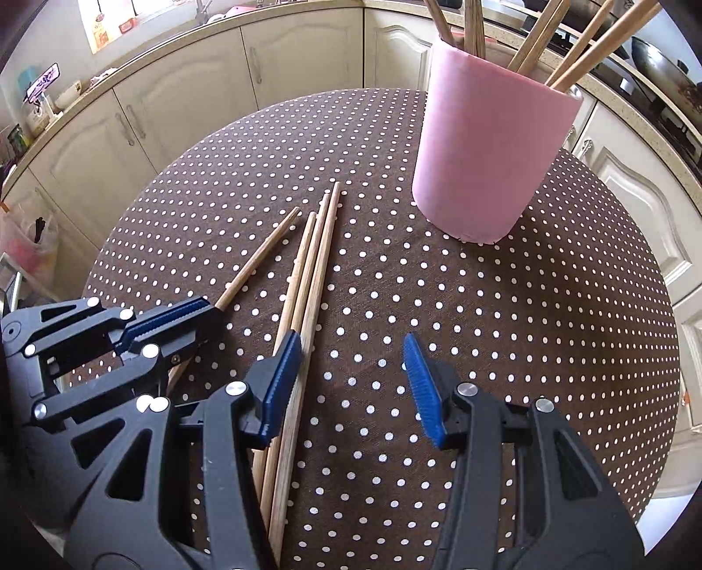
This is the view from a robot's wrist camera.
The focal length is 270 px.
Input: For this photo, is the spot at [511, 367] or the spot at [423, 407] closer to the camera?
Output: The spot at [423, 407]
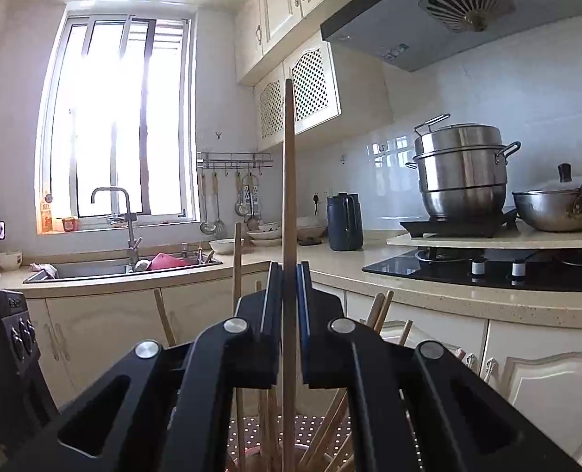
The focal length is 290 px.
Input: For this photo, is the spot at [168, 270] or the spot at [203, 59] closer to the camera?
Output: The spot at [168, 270]
